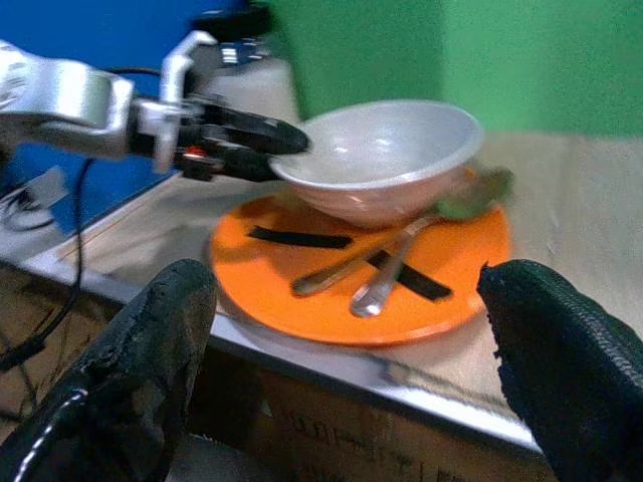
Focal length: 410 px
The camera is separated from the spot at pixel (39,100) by 25 cm.
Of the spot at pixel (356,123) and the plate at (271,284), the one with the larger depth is the spot at pixel (356,123).
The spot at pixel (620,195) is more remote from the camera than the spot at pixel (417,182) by 7 cm.
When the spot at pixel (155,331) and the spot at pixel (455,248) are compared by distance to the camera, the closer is the spot at pixel (155,331).
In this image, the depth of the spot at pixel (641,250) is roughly 27 cm.
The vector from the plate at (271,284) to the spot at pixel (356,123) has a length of 18 cm.
